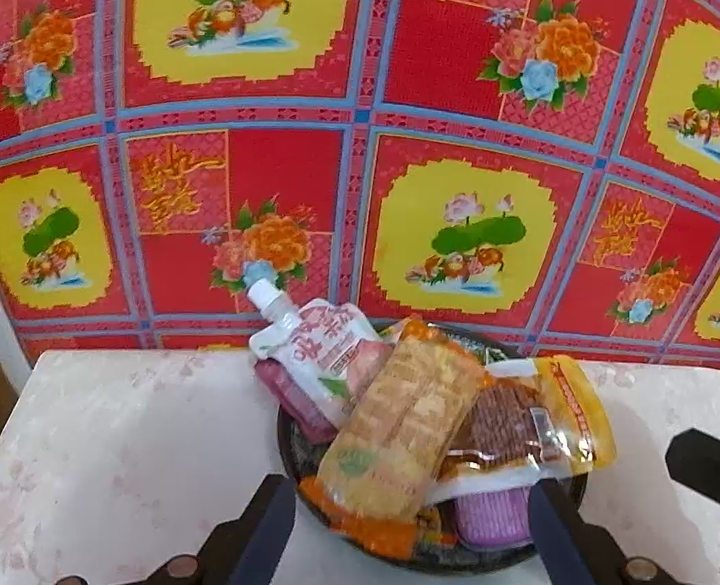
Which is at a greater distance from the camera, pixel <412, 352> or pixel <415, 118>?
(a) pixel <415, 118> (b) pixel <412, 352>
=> a
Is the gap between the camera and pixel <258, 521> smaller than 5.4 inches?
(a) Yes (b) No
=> a
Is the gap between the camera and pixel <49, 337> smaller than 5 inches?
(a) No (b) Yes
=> a
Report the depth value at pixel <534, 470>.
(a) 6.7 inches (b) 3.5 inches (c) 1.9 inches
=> a
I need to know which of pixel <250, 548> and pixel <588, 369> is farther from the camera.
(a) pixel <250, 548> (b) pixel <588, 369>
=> b
